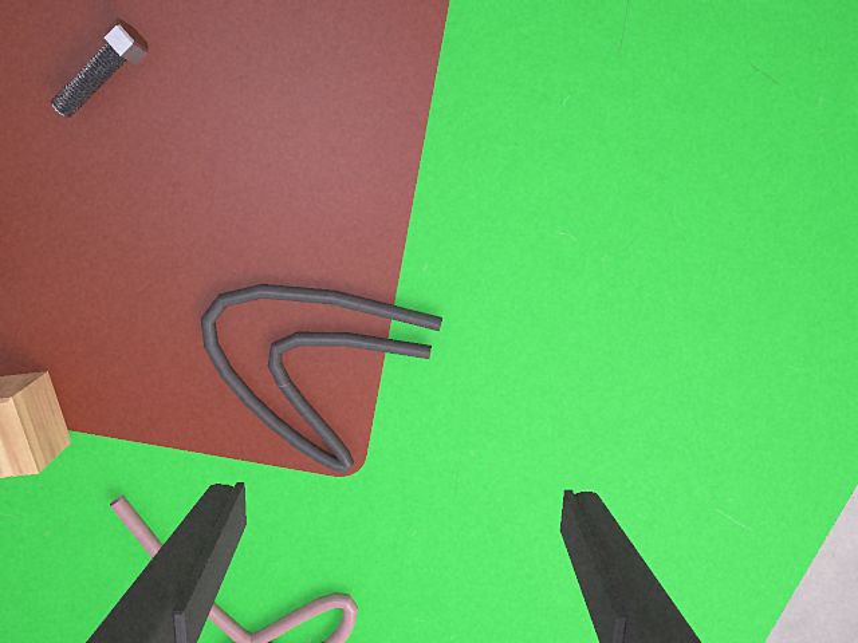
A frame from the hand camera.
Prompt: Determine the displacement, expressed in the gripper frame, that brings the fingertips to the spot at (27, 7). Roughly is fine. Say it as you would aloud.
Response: thirteen centimetres to the left, twelve centimetres up, twelve centimetres forward

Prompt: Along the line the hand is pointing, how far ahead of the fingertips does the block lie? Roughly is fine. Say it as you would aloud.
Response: ten centimetres

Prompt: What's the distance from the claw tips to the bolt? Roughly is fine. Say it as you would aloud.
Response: eighteen centimetres

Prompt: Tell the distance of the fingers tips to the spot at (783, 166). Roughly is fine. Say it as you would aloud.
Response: nineteen centimetres

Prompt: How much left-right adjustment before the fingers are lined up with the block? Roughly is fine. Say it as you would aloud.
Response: fourteen centimetres to the left

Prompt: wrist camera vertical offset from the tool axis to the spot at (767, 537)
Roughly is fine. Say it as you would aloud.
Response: nine centimetres down

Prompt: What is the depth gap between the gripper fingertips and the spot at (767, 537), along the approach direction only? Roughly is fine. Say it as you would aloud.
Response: eleven centimetres

